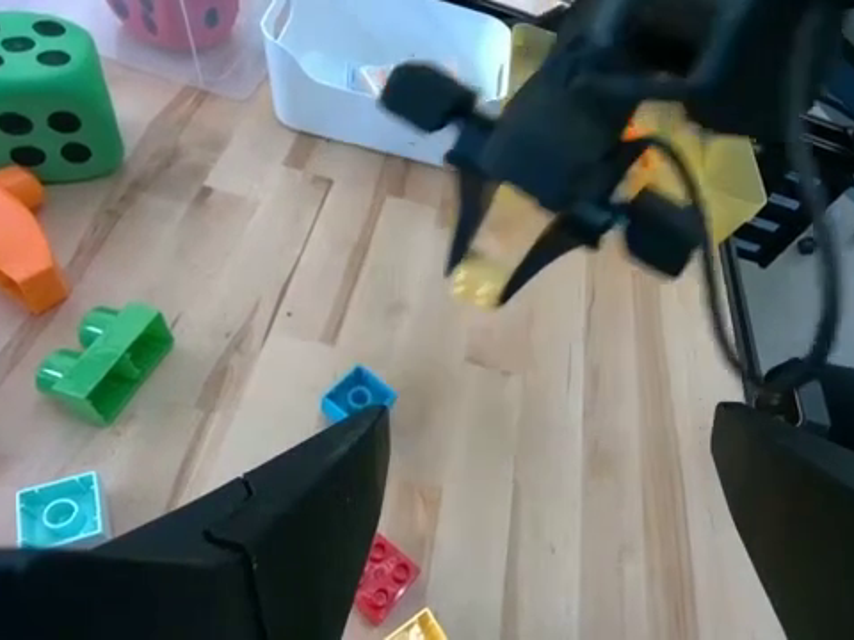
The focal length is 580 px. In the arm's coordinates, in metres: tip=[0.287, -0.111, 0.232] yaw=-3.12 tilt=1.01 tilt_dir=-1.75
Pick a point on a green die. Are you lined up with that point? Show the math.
Green die: pixel (20, 61)
Where the gripper would land if lowered vertically: (385, 626)
Gap right in the picture ≈ -0.264 m
Gap up in the picture ≈ 0.284 m
Picture right, in the arm's axes = (cos(yaw), sin(yaw)) = (cos(-3.12), sin(-3.12)) = (-1.000, -0.022)
Picture up, in the arm's axes = (-sin(yaw), cos(yaw)) = (0.022, -1.000)
Move = gap right × picture right + gap up × picture up = -0.264 × (-1.000, -0.022) + 0.284 × (0.022, -1.000) = (0.270, -0.278) m
Target = tip + move = (0.287, -0.111) + (0.270, -0.278) = (0.557, -0.389) m
Length of the move = √(0.270² + (-0.278)²) = 0.388 m
Lined up (within 0.02 m)? 0.388 ≥ 0.02, so no
